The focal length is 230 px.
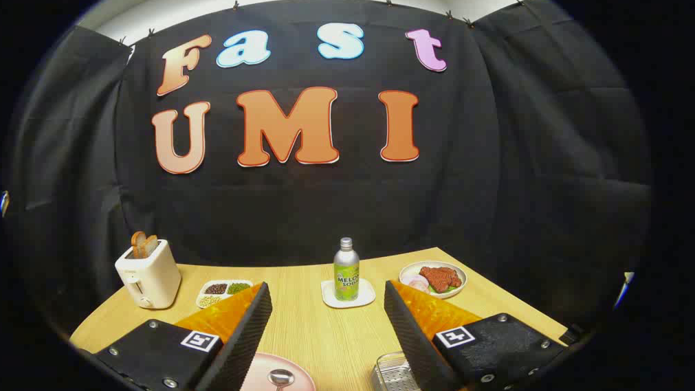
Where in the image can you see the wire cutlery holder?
(393, 377)

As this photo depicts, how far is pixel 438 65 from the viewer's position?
766 mm

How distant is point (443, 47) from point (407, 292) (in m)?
1.140

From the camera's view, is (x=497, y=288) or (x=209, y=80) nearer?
(x=497, y=288)

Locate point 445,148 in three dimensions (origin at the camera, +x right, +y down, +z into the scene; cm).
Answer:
(39.6, -21.1, 82.4)

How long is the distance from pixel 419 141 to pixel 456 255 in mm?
595

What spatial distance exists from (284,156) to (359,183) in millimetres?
283

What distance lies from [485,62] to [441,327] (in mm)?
1261

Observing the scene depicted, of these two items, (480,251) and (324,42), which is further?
(480,251)

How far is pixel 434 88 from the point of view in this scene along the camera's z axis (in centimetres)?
78.1

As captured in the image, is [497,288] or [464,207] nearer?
[497,288]

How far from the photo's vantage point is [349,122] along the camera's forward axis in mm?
752

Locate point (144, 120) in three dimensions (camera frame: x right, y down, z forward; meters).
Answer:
(-0.862, -0.375, 0.611)

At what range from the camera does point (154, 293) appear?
337 millimetres

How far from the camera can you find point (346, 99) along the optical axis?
734 mm

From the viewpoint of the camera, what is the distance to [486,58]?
0.749m

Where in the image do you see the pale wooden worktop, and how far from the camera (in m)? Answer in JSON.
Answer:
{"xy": [321, 343], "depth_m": 0.354}

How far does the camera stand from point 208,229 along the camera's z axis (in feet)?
2.450

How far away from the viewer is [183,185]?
702 mm
